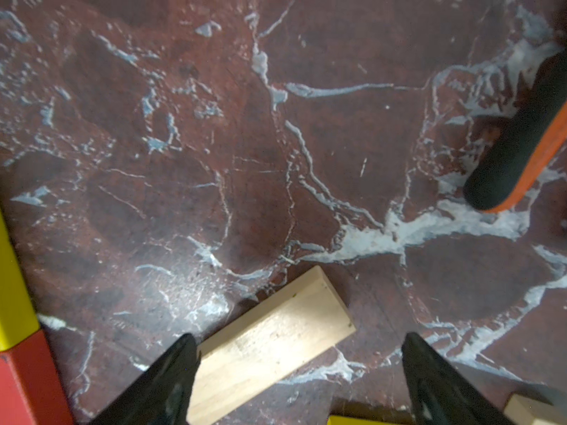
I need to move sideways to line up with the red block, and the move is 12.1 centimeters to the left.
